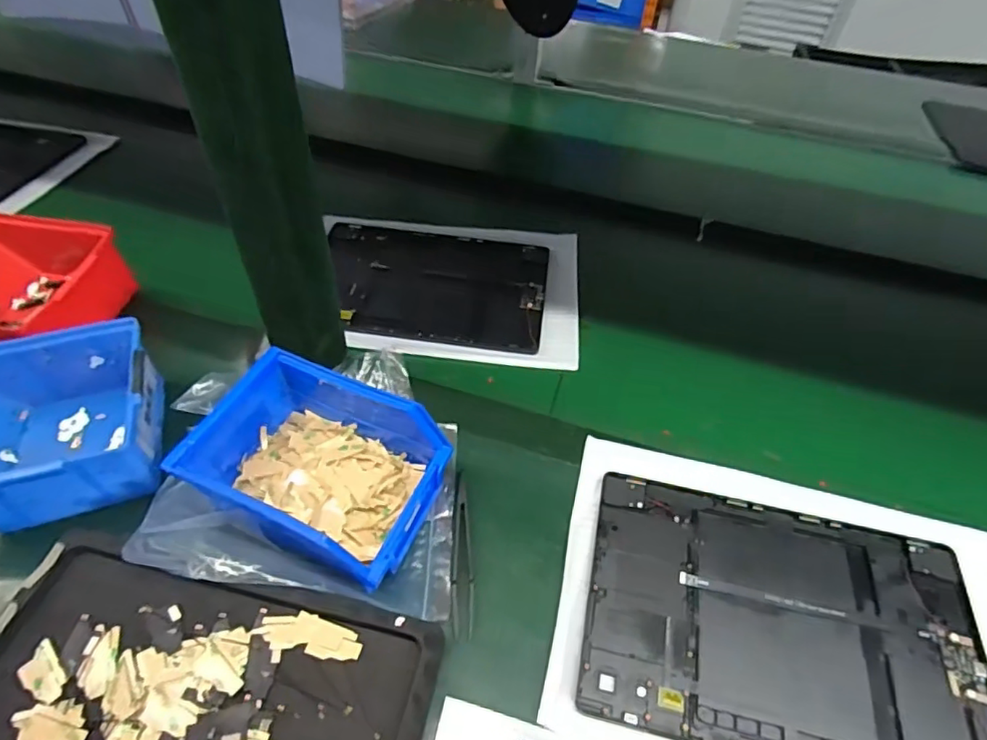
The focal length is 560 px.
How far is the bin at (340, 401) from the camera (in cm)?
37.1
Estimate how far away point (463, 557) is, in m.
0.366
